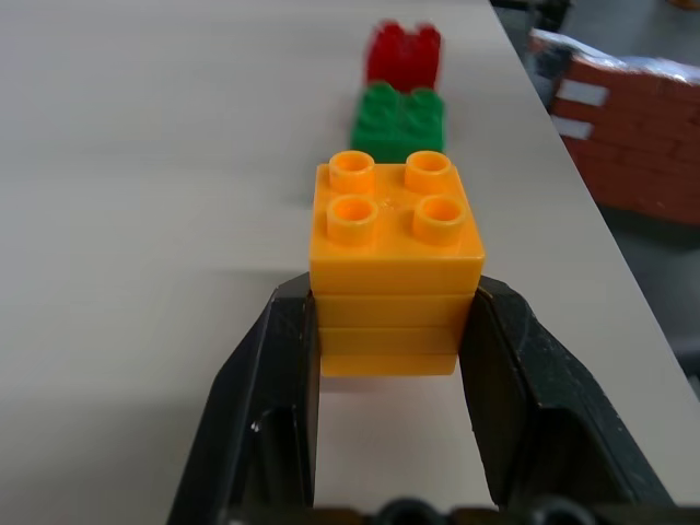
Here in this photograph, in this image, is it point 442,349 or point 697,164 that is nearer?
point 442,349

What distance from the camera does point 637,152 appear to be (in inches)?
41.43

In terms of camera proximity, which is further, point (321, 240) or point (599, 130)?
point (599, 130)

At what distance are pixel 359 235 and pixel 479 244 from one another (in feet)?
0.074

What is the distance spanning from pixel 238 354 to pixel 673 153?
1.286m

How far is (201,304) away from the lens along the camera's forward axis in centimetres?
12.4

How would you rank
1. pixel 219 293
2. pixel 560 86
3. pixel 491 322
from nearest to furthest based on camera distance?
pixel 491 322, pixel 219 293, pixel 560 86

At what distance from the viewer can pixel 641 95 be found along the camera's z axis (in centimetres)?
95.5

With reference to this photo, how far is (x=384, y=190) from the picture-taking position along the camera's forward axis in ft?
0.305

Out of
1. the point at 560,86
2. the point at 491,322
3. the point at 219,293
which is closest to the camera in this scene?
the point at 491,322

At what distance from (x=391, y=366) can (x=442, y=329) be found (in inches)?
0.61

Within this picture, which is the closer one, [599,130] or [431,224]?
[431,224]

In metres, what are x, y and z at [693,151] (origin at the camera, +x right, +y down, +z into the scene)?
(0.824, -0.270, 1.016)

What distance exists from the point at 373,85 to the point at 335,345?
103 mm

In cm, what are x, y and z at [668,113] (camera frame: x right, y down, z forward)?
(72.7, -34.4, 96.6)

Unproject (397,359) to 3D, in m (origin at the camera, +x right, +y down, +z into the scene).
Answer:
(0.011, 0.021, 0.096)

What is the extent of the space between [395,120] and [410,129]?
1.0 cm

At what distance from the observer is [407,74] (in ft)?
0.582

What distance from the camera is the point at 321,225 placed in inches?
3.35

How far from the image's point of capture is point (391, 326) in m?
0.090

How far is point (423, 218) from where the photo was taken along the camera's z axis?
79 mm

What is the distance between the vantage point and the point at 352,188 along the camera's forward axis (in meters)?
0.089
